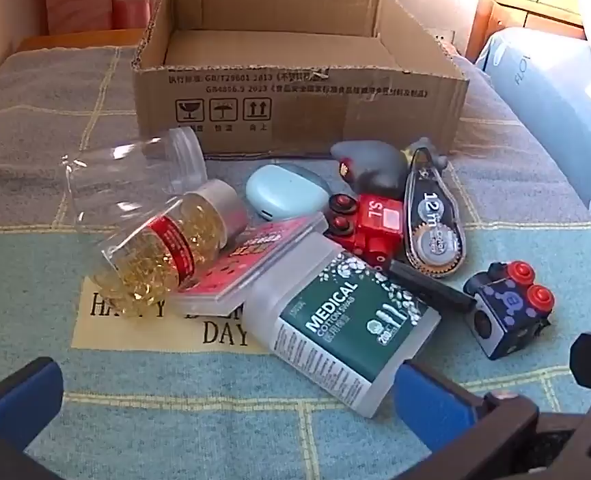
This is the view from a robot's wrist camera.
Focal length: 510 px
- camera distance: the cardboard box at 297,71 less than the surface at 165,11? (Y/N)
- Y
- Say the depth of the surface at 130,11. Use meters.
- 0.638 meters
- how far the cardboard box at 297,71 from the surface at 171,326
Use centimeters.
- 19.6 centimeters
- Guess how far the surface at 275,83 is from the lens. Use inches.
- 13.8 inches
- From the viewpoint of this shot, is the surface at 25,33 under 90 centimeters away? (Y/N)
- Y
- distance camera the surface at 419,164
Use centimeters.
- 34.0 centimeters
